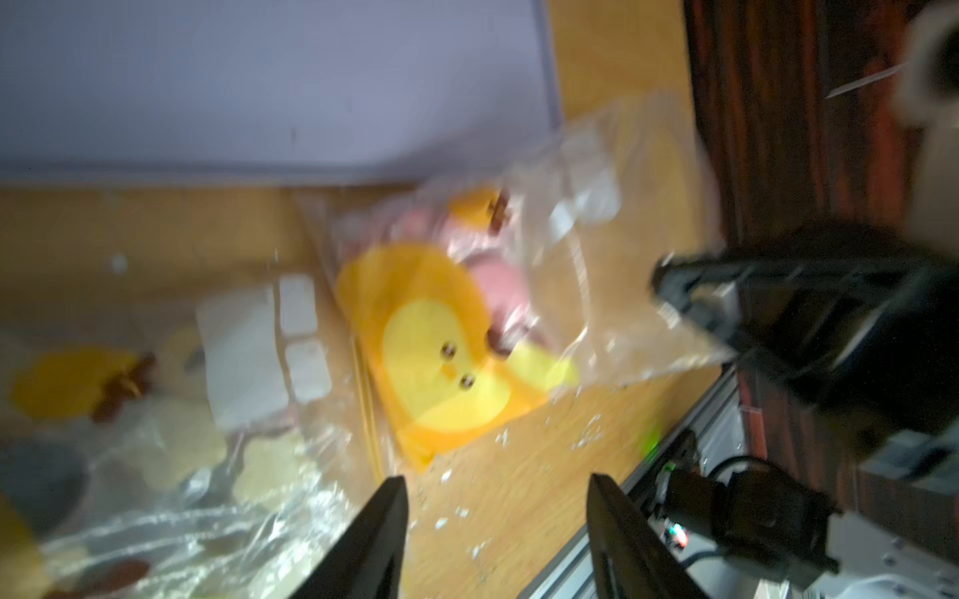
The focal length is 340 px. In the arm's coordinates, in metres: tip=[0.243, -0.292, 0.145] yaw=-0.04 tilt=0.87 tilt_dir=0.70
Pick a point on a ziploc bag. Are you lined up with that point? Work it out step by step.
Ziploc bag: at (487, 273)
Spot straight below the gripper: (344, 412)
Error right in the picture ≈ 0.039 m
Error up in the picture ≈ 0.069 m
Picture right, in the arm's axes = (cos(yaw), sin(yaw)) = (cos(-0.04), sin(-0.04)) = (0.999, -0.040)
Picture up, in the arm's axes = (-sin(yaw), cos(yaw)) = (0.040, 0.999)
Move = error right × picture right + error up × picture up = 0.039 × (0.999, -0.040) + 0.069 × (0.040, 0.999) = (0.042, 0.067) m
Target = tip + move = (0.243, -0.292) + (0.042, 0.067) = (0.285, -0.225) m
Distance to move = √(0.042² + 0.067²) = 0.079 m
Lined up (within 0.02 m)? 0.079 ≥ 0.02, so no
